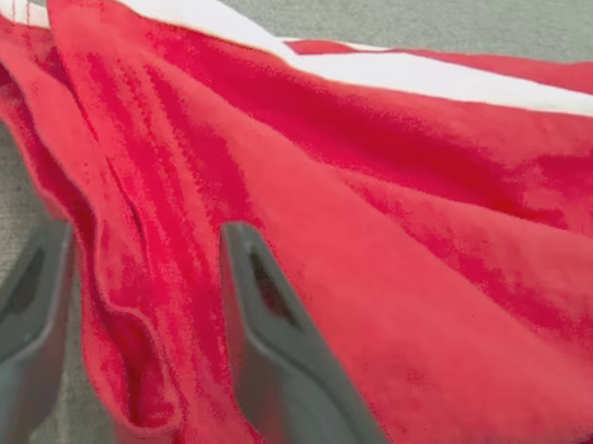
1. From the camera, how far is the surface at column 316, row 401?
Approx. 8 cm.
2. From the camera, how far is the surface at column 169, row 75?
Approx. 15 cm.
3. From the camera, how far is the surface at column 34, row 330?
Approx. 8 cm.
